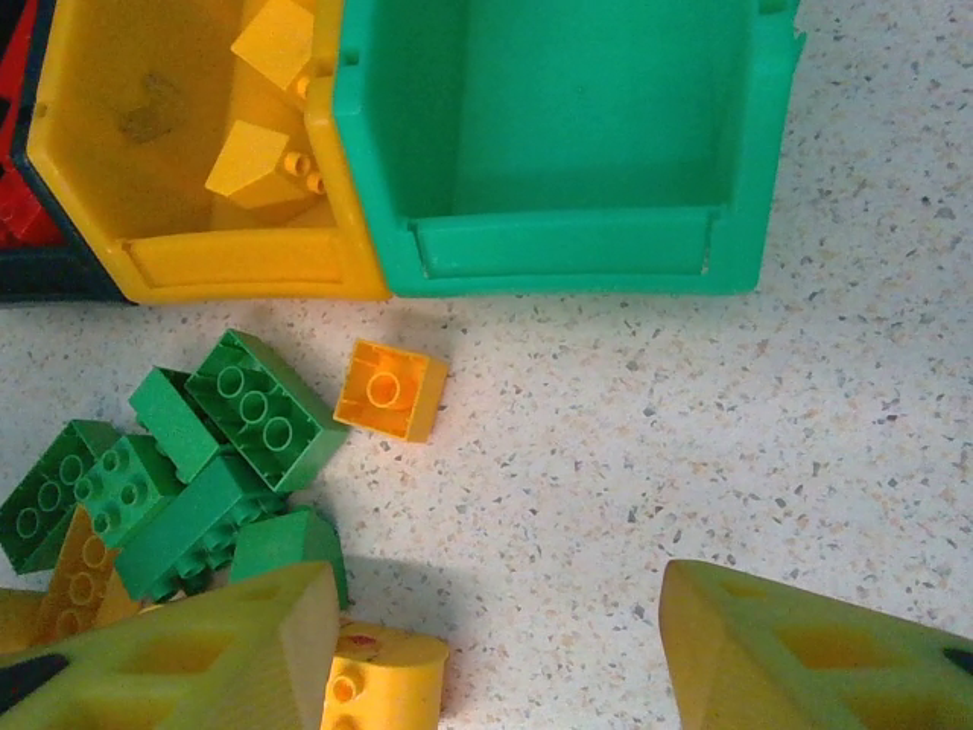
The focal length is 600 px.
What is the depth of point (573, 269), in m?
0.189
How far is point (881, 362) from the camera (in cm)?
19.1
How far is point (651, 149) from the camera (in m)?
0.220
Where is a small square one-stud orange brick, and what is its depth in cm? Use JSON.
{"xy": [391, 388], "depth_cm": 21.8}
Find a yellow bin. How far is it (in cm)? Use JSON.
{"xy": [228, 266], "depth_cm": 22.4}
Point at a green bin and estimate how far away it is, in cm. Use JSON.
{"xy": [564, 251], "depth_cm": 18.7}
